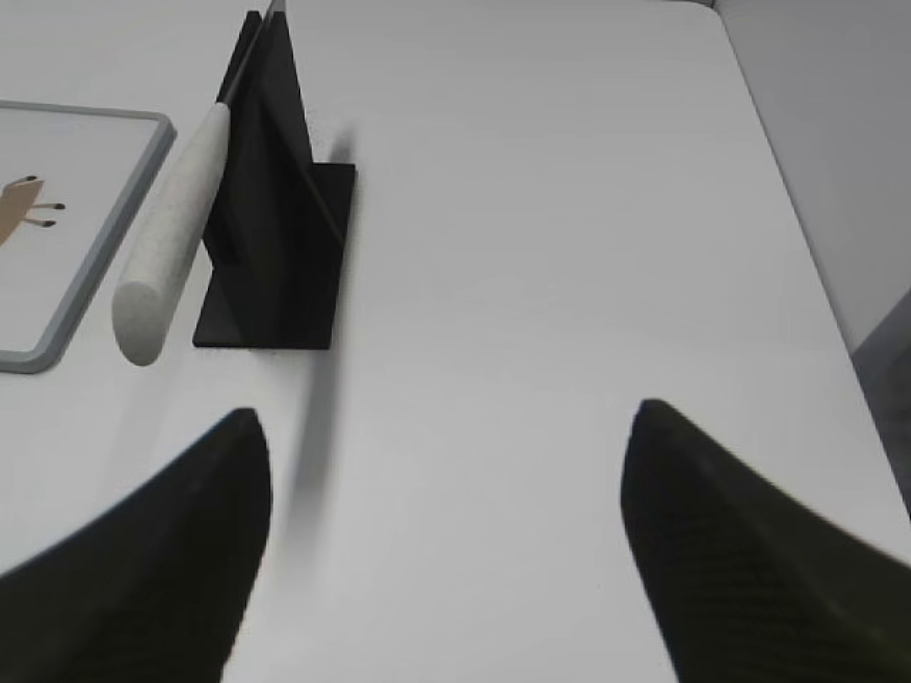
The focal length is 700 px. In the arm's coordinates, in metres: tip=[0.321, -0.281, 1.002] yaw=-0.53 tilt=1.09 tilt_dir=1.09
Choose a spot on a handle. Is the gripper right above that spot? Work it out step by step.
Handle: pixel (171, 235)
Where the gripper would land: below the picture
Gap right in the picture ≈ -0.107 m
Gap up in the picture ≈ 0.132 m
Picture right, in the arm's axes = (cos(yaw), sin(yaw)) = (cos(-0.53), sin(-0.53)) = (0.863, -0.506)
Picture up, in the arm's axes = (-sin(yaw), cos(yaw)) = (0.506, 0.863)
Move = gap right * picture right + gap up * picture up = -0.107 * (0.863, -0.506) + 0.132 * (0.506, 0.863) = (-0.026, 0.168) m
Target = tip + move = (0.321, -0.281) + (-0.026, 0.168) = (0.295, -0.113) m
Distance to move = sqrt((-0.026)^2 + 0.168^2) = 0.170 m
Lined up (within 0.02 m)? 0.170 >= 0.02, so no
